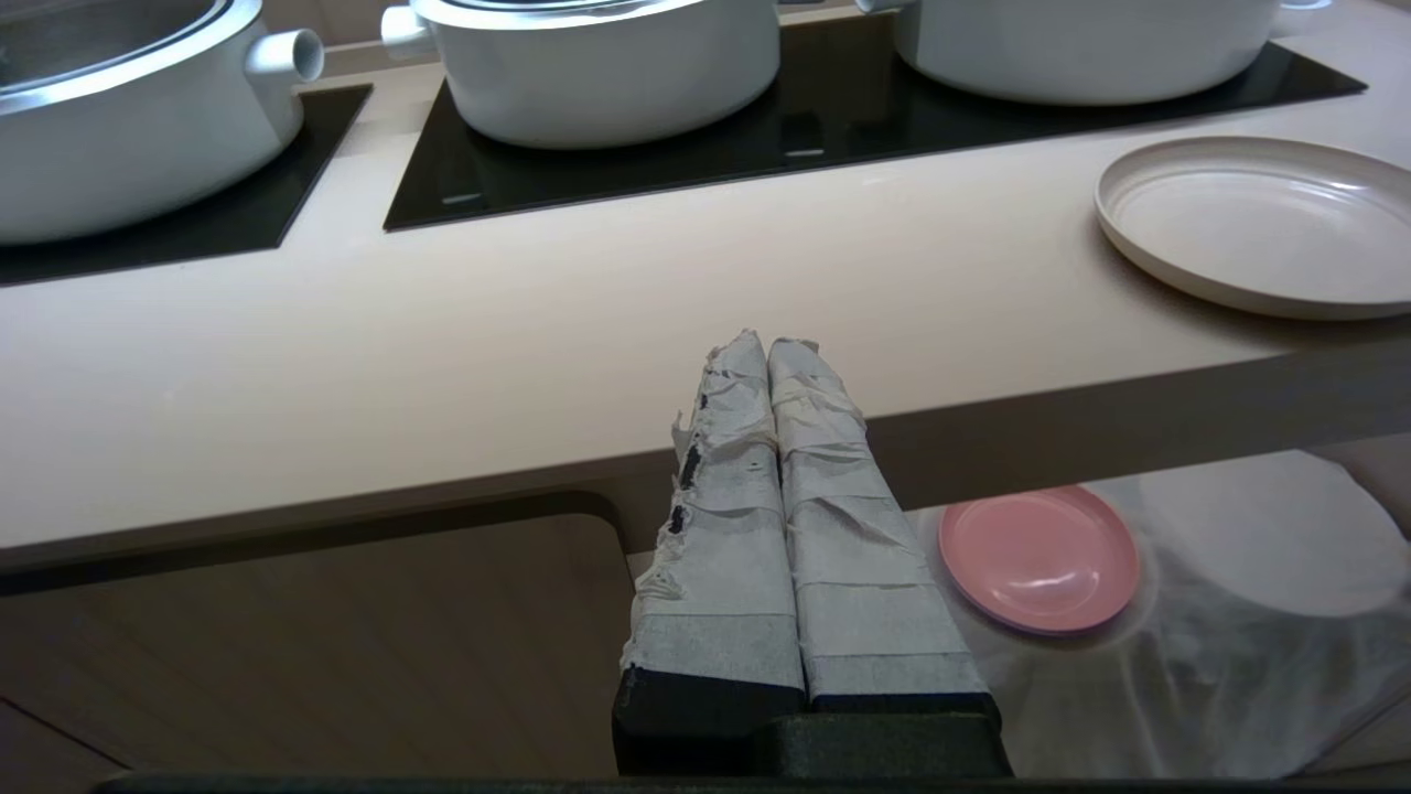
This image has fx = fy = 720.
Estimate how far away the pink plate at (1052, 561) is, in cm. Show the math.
Actual size ≈ 18.8 cm
Endpoints: (954, 577), (1136, 549)
Apparent size = √((1136 − 954)² + (577 − 549)²) = 184 px
Distance = focal length × actual size ÷ apparent size = 720 × 18.8 ÷ 184 = 73.6 cm
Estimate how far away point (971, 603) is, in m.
0.716
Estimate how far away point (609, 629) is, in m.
0.457
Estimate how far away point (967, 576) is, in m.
0.729
